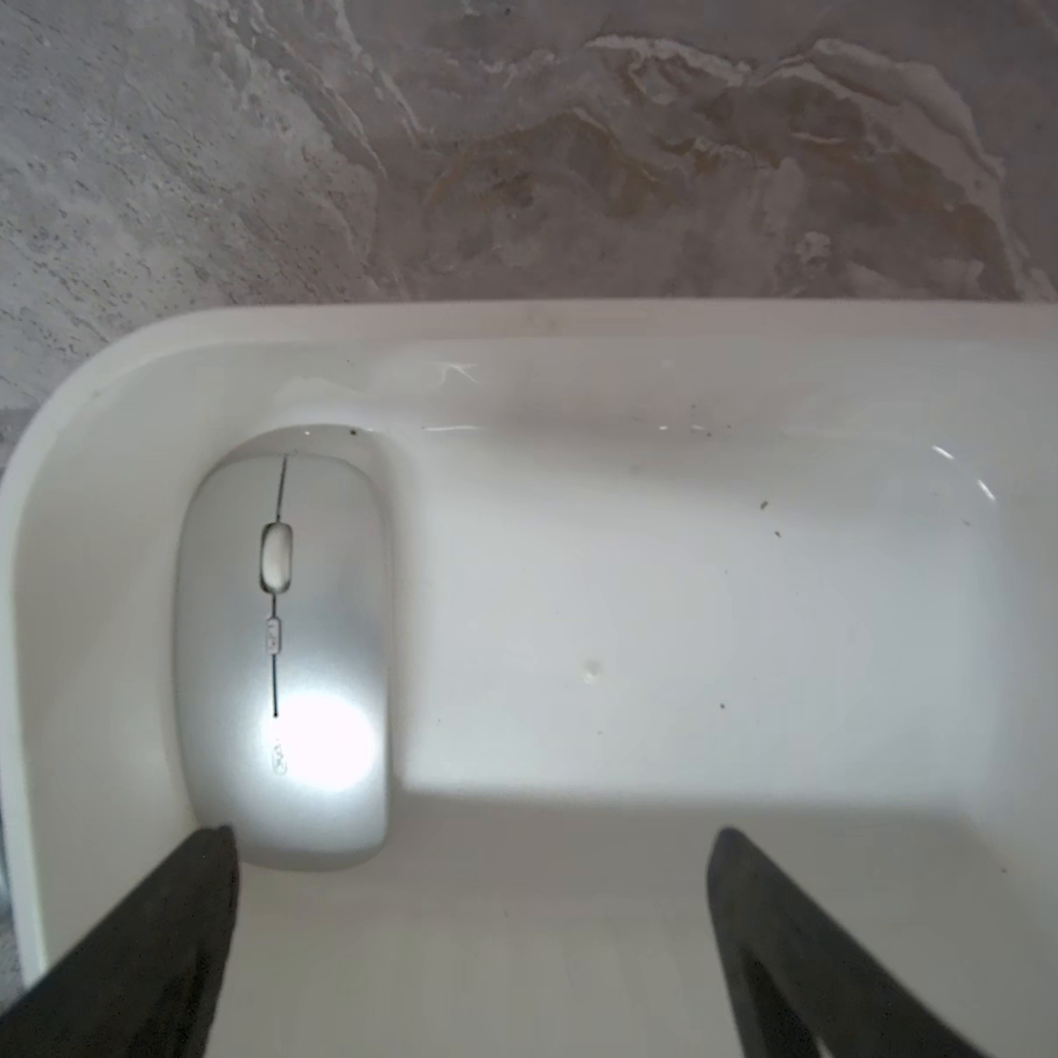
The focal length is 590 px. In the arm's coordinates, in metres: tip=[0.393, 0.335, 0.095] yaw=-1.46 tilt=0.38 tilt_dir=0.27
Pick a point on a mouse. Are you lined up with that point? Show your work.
Mouse: at (279, 633)
Where the gripper would land: (491, 683)
Gap right in the picture ~ -0.053 m
Gap up in the picture ~ 0.019 m
Picture right, in the arm's axes = (cos(yaw), sin(yaw)) = (cos(-1.46), sin(-1.46)) = (0.111, -0.994)
Picture up, in the arm's axes = (-sin(yaw), cos(yaw)) = (0.994, 0.111)
Move = gap right * picture right + gap up * picture up = -0.053 * (0.111, -0.994) + 0.019 * (0.994, 0.111) = (0.013, 0.055) m
Target = tip + move = (0.393, 0.335) + (0.013, 0.055) = (0.406, 0.390) m
Length of the move = sqrt(0.013**2 + 0.055**2) = 0.057 m
Lined up (within 0.02 m)? 0.057 >= 0.02, so no
